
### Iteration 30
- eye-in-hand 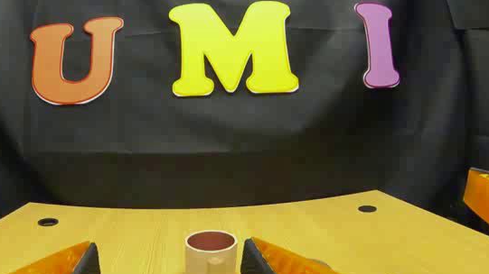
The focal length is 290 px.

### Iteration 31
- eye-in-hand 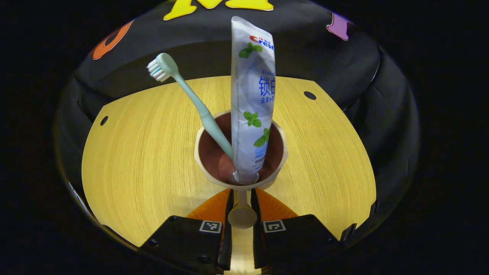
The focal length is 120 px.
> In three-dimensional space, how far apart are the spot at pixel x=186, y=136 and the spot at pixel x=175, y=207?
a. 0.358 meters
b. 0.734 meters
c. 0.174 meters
c
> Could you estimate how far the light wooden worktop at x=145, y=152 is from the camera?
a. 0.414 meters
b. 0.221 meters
b
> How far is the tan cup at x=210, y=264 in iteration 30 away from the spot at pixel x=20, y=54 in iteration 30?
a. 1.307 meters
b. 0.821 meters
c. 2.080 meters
b
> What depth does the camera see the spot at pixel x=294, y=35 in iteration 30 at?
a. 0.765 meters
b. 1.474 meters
a
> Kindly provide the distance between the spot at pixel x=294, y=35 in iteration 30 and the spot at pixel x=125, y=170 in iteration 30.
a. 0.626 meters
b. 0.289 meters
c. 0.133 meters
a
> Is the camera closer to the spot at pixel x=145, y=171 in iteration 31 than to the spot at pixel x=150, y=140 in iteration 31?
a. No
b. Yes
b
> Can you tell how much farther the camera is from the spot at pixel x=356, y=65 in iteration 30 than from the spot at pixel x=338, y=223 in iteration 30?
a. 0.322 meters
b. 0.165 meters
b
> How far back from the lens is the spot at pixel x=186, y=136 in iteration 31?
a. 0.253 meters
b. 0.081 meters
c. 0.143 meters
a
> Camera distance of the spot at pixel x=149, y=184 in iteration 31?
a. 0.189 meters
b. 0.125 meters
a
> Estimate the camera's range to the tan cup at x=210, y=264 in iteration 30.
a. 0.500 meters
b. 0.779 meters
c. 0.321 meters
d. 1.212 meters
c
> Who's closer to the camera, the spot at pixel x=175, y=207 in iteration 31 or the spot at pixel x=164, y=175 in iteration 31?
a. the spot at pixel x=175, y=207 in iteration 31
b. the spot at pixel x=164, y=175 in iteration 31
a
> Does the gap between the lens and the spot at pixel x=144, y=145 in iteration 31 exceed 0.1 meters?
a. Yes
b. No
a
